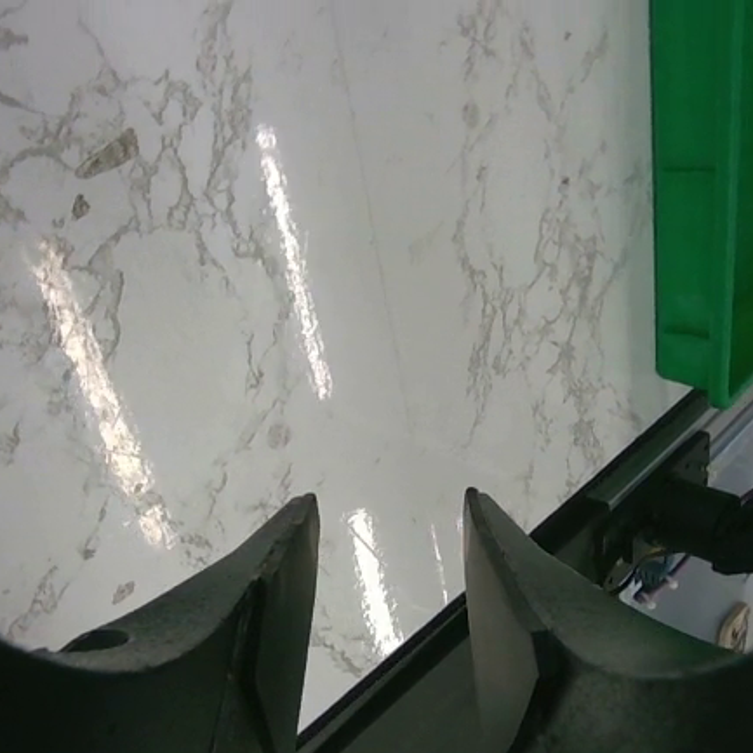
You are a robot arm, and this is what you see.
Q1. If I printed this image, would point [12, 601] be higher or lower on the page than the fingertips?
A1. Lower.

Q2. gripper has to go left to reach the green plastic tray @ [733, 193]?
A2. no

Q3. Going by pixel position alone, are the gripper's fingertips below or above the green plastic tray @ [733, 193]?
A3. Below.

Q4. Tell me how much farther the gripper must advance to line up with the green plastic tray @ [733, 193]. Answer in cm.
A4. 32.7 cm.

